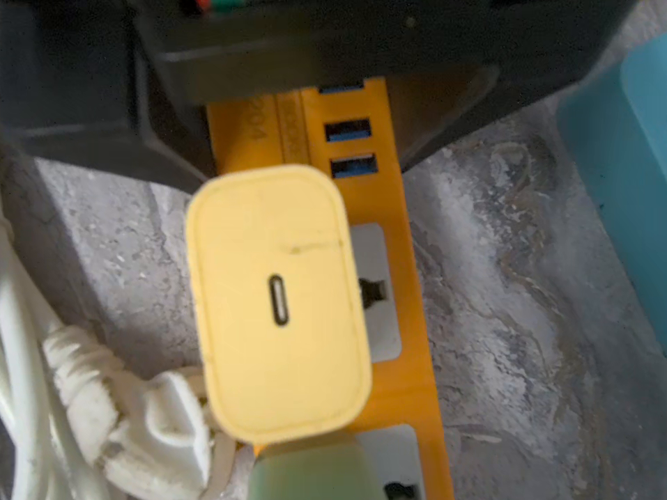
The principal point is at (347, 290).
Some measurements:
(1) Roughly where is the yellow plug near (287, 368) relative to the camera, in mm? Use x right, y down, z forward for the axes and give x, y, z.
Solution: (-8, 13, 77)
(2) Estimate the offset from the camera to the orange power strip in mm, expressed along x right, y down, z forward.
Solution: (-19, -37, 121)
